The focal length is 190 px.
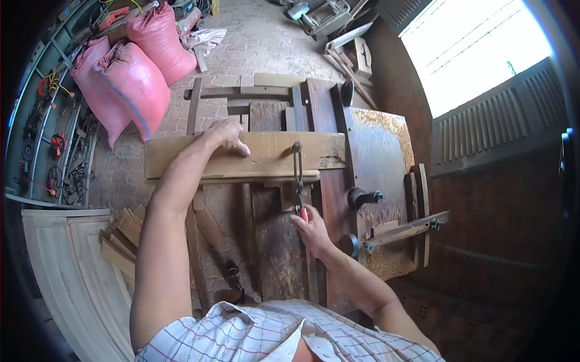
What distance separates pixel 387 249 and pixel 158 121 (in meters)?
1.656

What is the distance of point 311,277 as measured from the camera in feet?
1.879

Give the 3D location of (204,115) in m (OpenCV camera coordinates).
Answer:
(-0.696, -0.499, 1.337)

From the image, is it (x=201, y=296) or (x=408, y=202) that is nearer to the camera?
(x=201, y=296)

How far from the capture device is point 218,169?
52.7 cm

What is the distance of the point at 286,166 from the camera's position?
587 millimetres

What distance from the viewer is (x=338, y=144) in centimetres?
63.5

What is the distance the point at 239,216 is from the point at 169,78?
1275mm

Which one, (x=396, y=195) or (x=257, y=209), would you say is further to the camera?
(x=396, y=195)

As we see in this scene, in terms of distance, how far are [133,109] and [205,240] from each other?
1.145m

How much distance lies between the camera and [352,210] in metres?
0.627

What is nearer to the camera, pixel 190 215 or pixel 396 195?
pixel 190 215

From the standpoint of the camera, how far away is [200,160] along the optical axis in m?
0.364

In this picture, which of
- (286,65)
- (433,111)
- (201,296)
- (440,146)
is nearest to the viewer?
(201,296)

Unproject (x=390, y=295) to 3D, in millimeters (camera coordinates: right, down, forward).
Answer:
(227, 271, 317)

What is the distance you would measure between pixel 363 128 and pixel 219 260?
124.6cm

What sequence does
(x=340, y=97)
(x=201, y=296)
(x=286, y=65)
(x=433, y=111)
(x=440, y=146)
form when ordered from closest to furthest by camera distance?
(x=201, y=296) < (x=340, y=97) < (x=440, y=146) < (x=433, y=111) < (x=286, y=65)

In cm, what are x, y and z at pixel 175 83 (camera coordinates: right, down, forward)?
(-107.3, -87.2, 131.8)

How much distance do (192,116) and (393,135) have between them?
0.856 meters

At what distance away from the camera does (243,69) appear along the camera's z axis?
4.835 ft

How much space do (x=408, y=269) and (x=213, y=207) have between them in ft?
4.119

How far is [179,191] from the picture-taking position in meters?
0.294

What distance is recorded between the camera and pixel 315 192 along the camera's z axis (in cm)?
62.6
